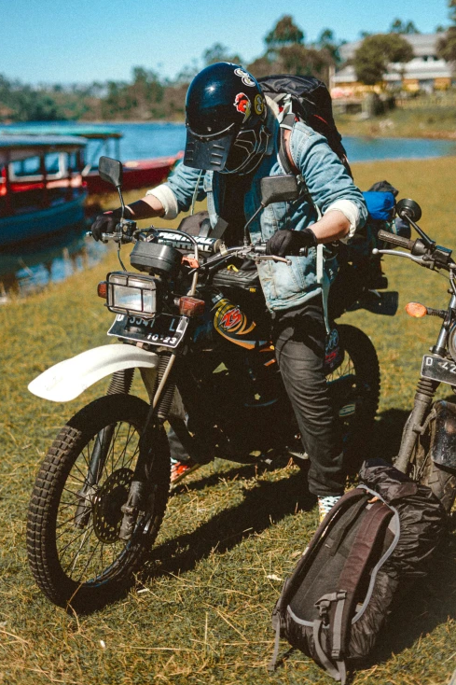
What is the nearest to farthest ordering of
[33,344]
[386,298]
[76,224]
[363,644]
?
[363,644] < [386,298] < [33,344] < [76,224]

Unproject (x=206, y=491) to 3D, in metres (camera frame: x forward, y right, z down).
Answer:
(3.86, -0.12, 0.82)

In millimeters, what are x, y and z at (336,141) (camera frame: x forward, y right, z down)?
(3113, 483, -898)

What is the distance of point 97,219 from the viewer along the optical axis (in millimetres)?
2957

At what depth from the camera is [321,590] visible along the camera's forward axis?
8.69 feet

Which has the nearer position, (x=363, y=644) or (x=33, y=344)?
(x=363, y=644)

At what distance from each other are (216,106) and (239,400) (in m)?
1.33

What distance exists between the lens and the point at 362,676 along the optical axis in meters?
2.48

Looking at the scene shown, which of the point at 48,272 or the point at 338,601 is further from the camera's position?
the point at 48,272

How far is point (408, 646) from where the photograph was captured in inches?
102

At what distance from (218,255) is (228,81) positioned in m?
0.70

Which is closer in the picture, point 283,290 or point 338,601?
point 338,601

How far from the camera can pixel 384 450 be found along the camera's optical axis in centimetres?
423

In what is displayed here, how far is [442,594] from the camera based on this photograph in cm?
289

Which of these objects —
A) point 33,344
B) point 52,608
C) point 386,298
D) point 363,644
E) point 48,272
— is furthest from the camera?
point 48,272

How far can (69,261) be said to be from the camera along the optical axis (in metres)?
15.6

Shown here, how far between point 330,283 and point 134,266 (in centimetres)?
95

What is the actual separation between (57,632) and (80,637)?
11 centimetres

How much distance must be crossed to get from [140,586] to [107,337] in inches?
158

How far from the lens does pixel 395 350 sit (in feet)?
20.0

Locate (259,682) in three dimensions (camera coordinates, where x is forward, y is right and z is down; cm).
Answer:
(249, 11, 120)

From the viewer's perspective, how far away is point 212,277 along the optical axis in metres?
2.87

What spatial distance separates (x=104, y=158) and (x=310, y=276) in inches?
39.5
